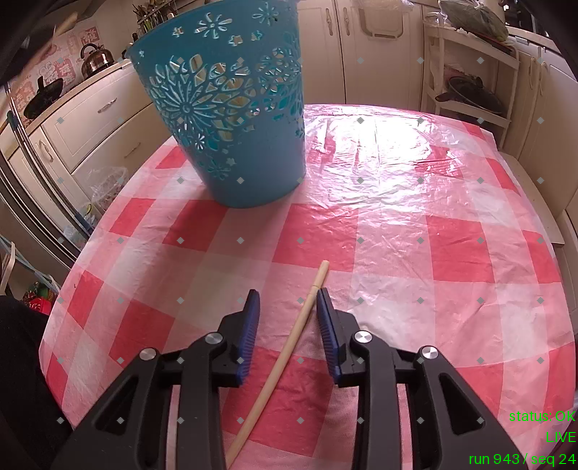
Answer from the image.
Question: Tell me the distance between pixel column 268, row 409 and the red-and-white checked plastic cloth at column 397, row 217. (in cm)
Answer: Estimated: 15.6cm.

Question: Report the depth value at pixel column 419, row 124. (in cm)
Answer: About 23.1cm from the camera.

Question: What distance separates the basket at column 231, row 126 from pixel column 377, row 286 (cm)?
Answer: About 13.4cm apart.

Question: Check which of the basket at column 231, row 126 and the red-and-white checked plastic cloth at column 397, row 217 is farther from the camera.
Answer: Farther: the red-and-white checked plastic cloth

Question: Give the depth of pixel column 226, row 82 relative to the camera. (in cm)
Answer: Somewhere near 9.6cm.

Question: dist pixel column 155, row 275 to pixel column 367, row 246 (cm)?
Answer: Roughly 16.7cm in a straight line.

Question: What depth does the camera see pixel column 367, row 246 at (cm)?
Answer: It's roughly 14.6cm from the lens.

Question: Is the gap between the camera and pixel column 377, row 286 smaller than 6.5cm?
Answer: No

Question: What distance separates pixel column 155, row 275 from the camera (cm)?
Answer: Maybe 16.0cm.

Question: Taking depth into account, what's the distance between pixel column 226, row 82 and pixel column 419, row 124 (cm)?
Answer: approx 26.0cm

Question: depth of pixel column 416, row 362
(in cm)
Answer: Looks like 6.5cm.

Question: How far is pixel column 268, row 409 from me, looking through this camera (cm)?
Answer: The depth is 9.4cm.

